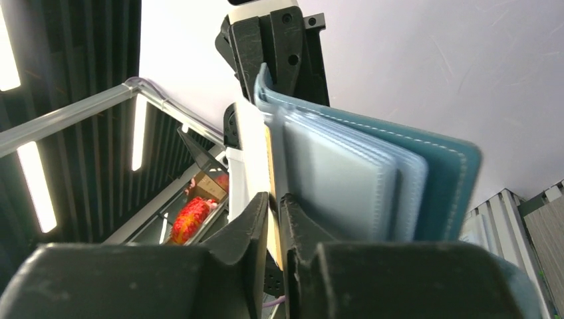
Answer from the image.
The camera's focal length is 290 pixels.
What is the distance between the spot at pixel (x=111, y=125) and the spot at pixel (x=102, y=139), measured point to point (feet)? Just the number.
0.5
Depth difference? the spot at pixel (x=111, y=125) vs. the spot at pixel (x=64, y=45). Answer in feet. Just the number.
2.8
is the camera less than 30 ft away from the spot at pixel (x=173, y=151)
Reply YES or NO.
YES
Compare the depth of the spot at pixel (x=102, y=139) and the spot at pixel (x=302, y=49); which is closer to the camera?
spot at pixel (x=302, y=49)
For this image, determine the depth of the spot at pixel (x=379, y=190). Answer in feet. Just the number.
0.3
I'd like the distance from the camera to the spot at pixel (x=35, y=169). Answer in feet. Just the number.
6.8
